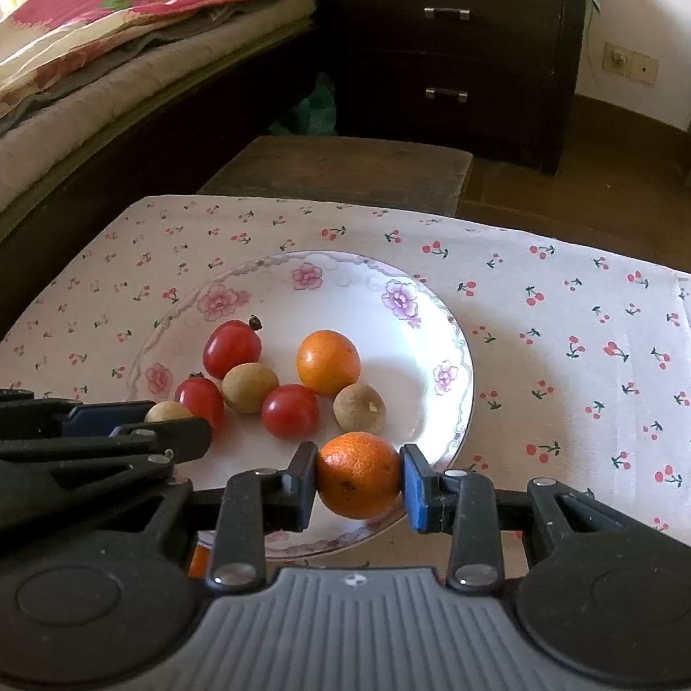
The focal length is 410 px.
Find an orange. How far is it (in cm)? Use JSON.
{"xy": [358, 468], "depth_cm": 12.8}
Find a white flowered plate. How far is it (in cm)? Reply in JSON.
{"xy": [410, 344], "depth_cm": 22.7}
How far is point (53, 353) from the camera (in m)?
0.265
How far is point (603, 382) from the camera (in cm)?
21.4
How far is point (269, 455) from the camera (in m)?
0.204
